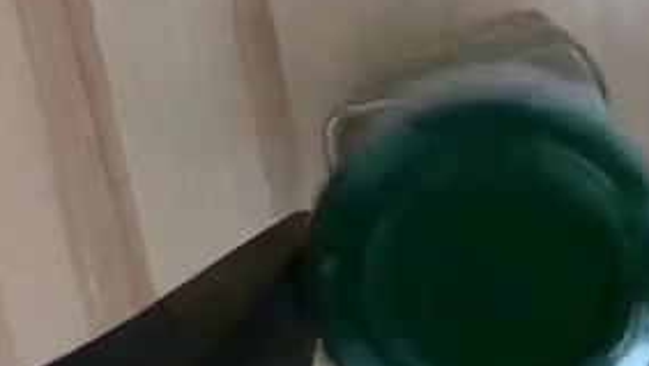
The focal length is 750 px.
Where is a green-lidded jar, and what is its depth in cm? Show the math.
Pixel: (493, 265)
Opposite edges: (323, 338), (643, 160)
Size in pixels = sqrt((643 - 323)**2 + (338 - 160)**2) = 366 px
Physical size ~ 4.4 cm
Depth = focal length * physical size / size in pixels = 750 * 4.4 / 366 = 9.0 cm
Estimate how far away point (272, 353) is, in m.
0.079
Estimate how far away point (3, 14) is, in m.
0.195
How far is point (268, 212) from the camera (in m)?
0.199
